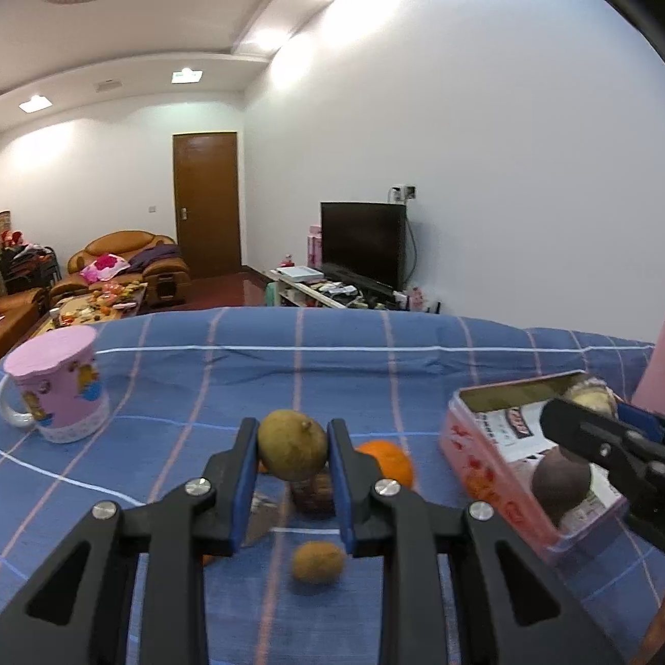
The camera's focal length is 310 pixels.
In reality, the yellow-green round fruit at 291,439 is 2.4 cm wide.
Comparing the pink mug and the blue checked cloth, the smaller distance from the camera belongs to the pink mug.
